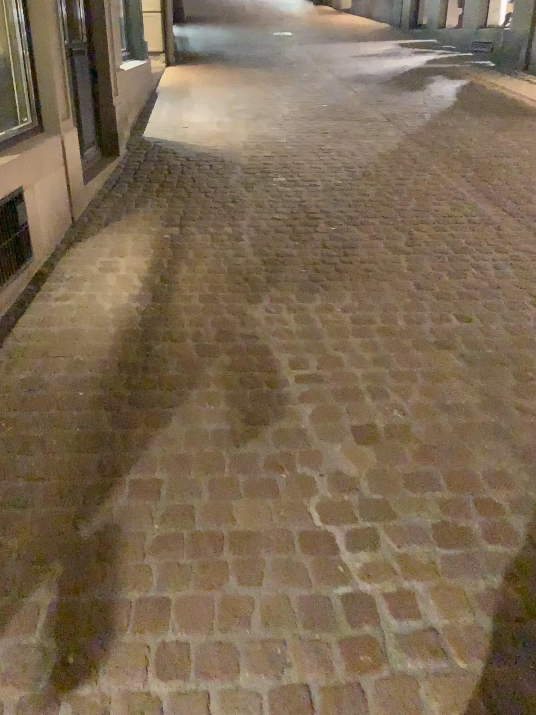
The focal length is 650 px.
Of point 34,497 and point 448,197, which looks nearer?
point 34,497

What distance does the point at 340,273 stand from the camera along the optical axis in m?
3.09

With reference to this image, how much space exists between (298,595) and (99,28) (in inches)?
161

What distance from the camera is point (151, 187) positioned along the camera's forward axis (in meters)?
4.16

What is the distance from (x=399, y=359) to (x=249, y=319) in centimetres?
64

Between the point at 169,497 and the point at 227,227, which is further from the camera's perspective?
the point at 227,227

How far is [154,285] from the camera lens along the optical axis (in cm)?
291

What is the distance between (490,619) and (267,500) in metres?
0.62

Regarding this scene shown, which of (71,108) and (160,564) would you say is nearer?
(160,564)

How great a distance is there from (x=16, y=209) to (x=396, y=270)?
1.74 metres

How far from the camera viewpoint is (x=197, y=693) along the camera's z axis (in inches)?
51.3

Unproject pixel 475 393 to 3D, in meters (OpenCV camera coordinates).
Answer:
(0.71, 0.12, 2.25)

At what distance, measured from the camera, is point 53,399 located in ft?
7.06

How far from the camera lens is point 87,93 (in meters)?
4.18

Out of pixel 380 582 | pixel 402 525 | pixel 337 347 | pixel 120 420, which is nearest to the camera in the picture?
pixel 380 582

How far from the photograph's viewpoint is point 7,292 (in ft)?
8.68

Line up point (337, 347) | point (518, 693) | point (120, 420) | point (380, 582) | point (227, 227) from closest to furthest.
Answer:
1. point (518, 693)
2. point (380, 582)
3. point (120, 420)
4. point (337, 347)
5. point (227, 227)

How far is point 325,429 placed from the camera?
2.06m

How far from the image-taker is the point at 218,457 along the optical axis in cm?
193

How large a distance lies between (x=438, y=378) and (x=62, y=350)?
1.39 m

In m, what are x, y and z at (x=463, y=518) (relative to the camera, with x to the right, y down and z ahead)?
(0.52, 0.43, 1.75)

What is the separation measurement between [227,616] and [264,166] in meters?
3.72

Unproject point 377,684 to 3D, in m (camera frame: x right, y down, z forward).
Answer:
(0.22, 0.66, 1.34)
